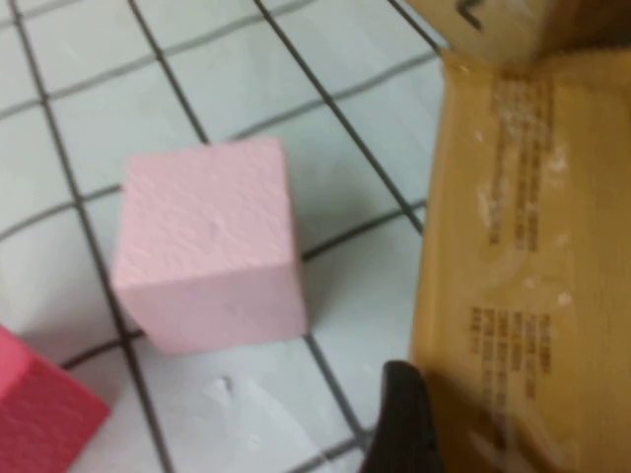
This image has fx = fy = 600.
I want to know how far the brown packet at x=523, y=329 is from the pink block at x=207, y=276. Answer in a sentence.
=> The segment joining the brown packet at x=523, y=329 and the pink block at x=207, y=276 has a length of 67 millimeters.
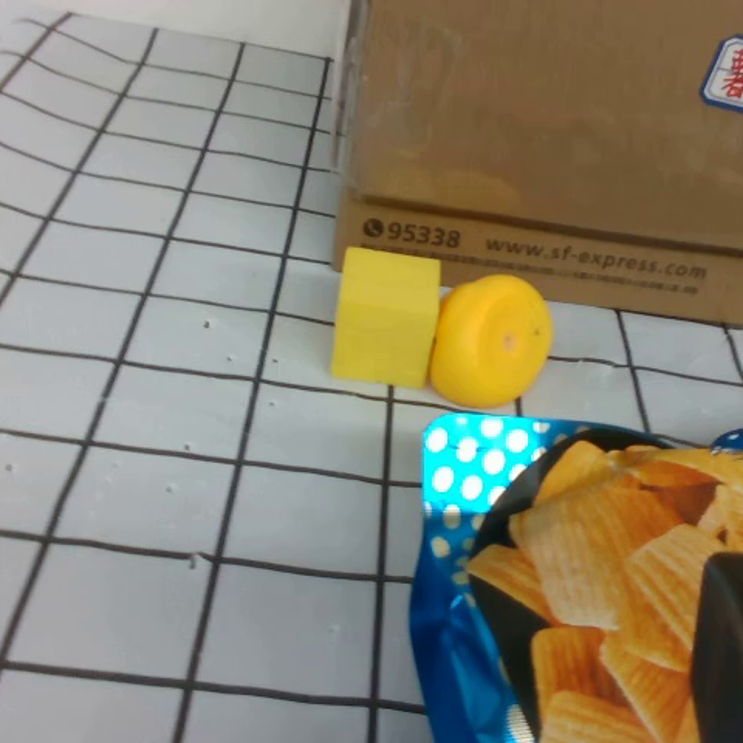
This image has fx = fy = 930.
I want to know how far the yellow cube at x=390, y=293 is from the packet at x=573, y=533. Answer in a sentence.
=> The segment joining the yellow cube at x=390, y=293 and the packet at x=573, y=533 has a length of 126 millimeters.
